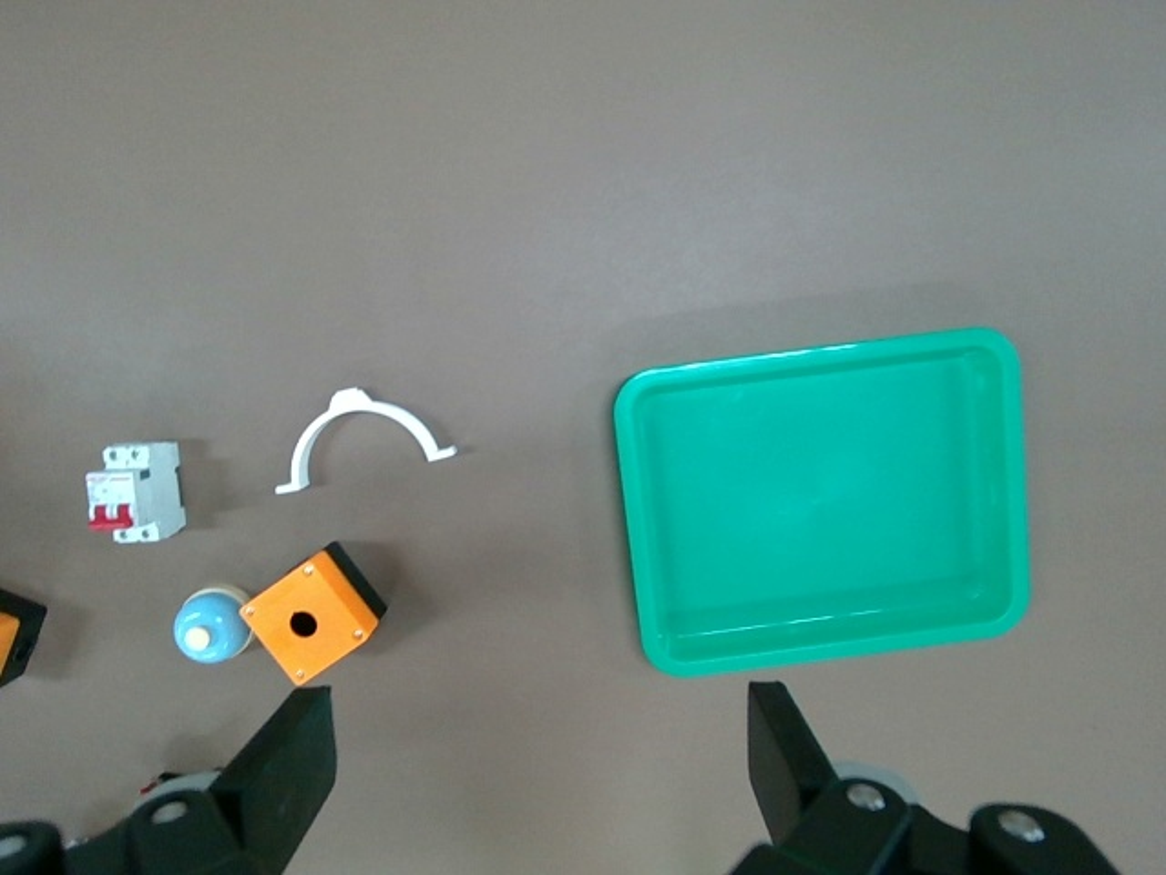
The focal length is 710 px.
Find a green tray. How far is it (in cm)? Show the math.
Pixel: (824, 496)
Opposite edges: (627, 528), (1023, 478)
Span in the image = sqrt((1023 - 627)**2 + (528 - 478)**2) = 399 px
Physical span ~ 32.8 cm
Depth = focal length * physical span / span in the image = 710 * 32.8 / 399 = 58.4 cm
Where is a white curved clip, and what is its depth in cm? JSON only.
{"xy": [347, 401], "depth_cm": 57.5}
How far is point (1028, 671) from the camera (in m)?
0.63
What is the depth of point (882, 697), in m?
0.63
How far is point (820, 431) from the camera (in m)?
0.60
